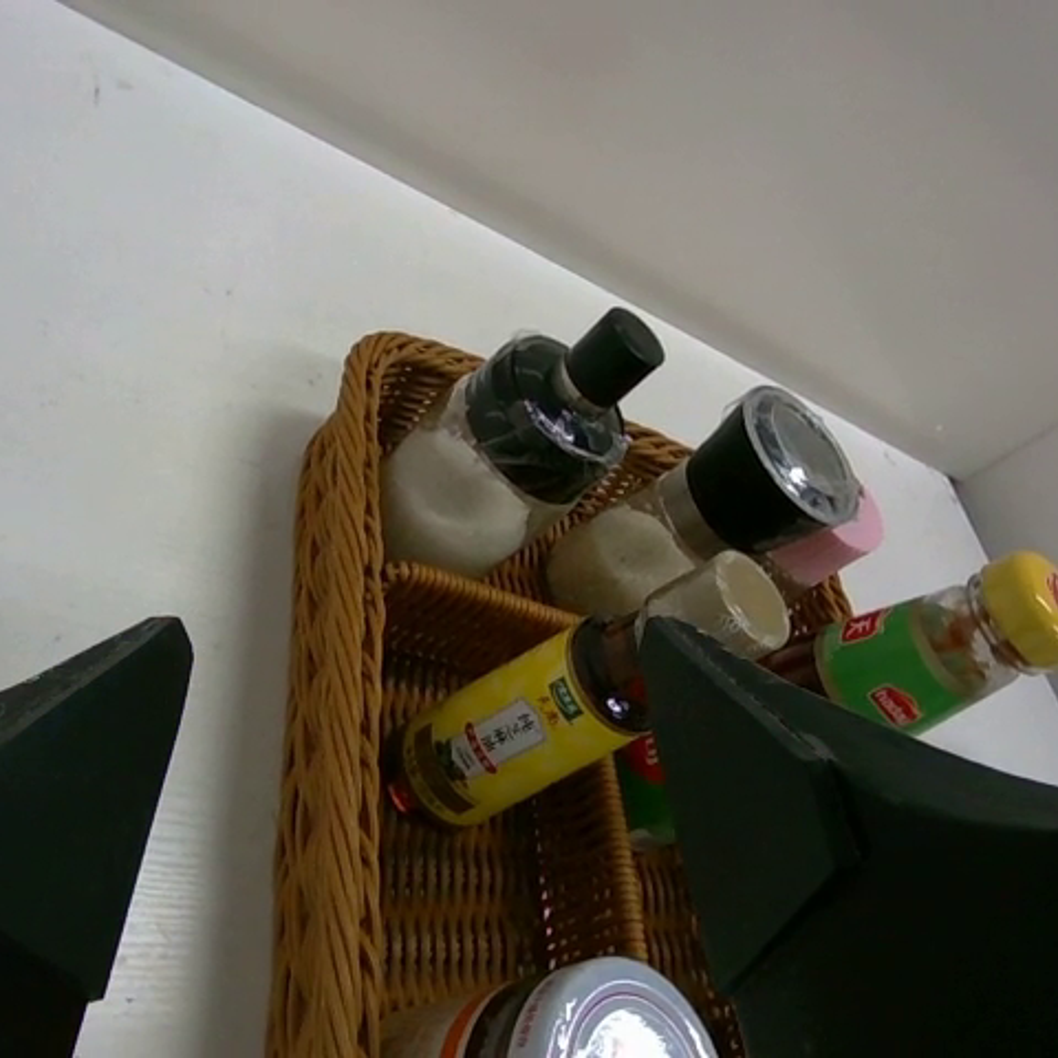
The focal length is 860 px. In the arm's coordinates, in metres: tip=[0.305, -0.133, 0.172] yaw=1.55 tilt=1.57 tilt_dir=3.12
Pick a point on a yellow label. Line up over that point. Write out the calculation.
Yellow label: pixel (521, 728)
Going straight down, the gripper lands at: (129, 888)
Gap right in the picture ≈ 0.083 m
Gap up in the picture ≈ 0.039 m
Picture right, in the arm's axes = (cos(yaw), sin(yaw)) = (cos(1.55), sin(1.55)) = (0.021, 1.000)
Picture up, in the arm's axes = (-sin(yaw), cos(yaw)) = (-1.000, 0.021)
Move = gap right × picture right + gap up × picture up = 0.083 × (0.021, 1.000) + 0.039 × (-1.000, 0.021) = (-0.037, 0.084) m
Goal = tip + move = (0.305, -0.133) + (-0.037, 0.084) = (0.268, -0.049) m
Distance to move = √((-0.037)² + 0.084²) = 0.092 m
Lined up already (within 0.02 m)? 0.092 ≥ 0.02, so no
